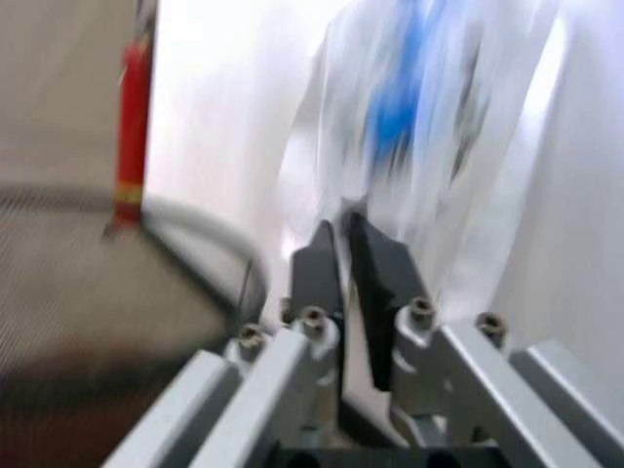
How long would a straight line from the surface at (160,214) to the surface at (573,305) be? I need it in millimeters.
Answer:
Roughly 935 mm in a straight line.
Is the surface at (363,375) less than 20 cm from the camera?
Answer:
No.
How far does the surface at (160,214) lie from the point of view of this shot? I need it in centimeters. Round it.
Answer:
That's 92 cm.
